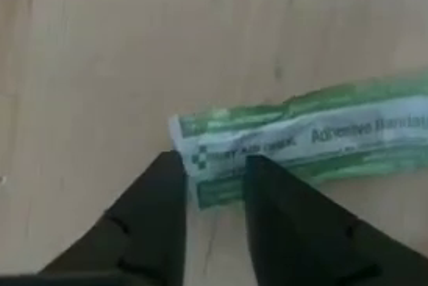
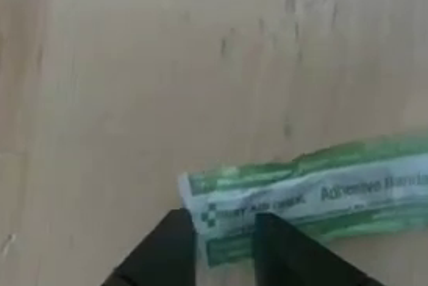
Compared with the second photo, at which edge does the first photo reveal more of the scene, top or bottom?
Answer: bottom
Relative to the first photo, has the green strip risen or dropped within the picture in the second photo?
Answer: dropped
